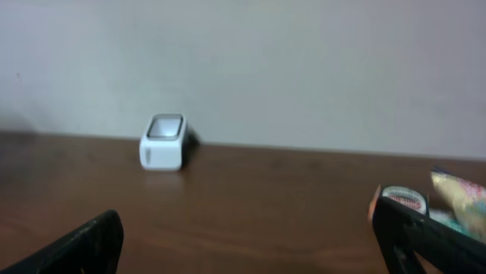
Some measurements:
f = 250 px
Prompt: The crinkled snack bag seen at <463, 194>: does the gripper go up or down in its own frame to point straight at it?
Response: You'd move down.

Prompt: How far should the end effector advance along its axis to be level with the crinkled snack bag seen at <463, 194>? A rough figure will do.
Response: Roughly 8 inches.

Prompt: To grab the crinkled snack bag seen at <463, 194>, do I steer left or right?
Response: I'd say right.

